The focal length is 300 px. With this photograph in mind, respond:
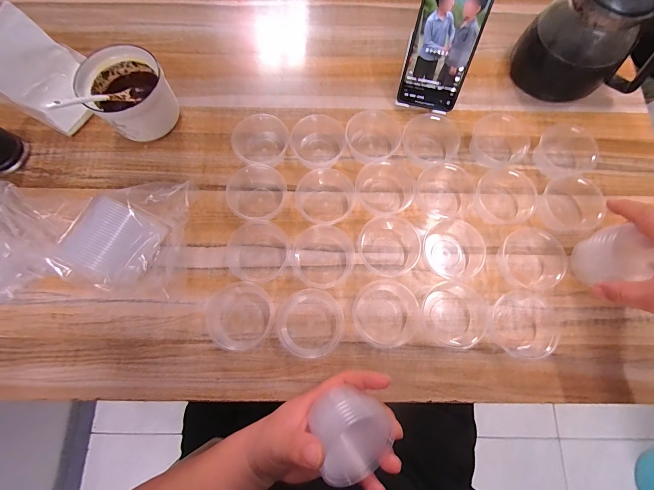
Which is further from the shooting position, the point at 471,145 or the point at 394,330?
the point at 471,145

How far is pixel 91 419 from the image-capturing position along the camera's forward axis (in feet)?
3.063

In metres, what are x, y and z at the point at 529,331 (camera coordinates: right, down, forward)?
(0.229, 0.098, 0.341)

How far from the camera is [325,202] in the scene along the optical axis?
0.380m

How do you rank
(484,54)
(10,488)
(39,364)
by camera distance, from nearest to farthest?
(39,364), (484,54), (10,488)

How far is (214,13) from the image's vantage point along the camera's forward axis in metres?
0.464

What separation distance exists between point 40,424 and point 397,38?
1235mm

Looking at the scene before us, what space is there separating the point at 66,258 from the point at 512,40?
65.4cm

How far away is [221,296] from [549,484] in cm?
118.7

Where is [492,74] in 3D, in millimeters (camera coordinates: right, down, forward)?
(239, -246, 437)

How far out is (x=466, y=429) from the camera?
47.2cm

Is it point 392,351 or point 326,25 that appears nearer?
point 392,351

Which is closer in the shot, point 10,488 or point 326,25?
point 326,25

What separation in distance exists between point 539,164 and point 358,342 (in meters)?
0.332

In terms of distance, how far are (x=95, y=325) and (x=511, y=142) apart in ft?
1.839

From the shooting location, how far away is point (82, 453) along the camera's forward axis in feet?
3.004

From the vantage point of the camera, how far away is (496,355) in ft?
1.085

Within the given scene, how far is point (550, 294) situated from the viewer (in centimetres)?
35.2

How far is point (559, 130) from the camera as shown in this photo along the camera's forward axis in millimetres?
397

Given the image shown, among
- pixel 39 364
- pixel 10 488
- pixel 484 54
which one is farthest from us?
pixel 10 488

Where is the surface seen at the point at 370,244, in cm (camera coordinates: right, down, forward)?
(5.2, -0.1, 36.5)

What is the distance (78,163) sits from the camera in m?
0.390

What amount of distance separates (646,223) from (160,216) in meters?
0.481
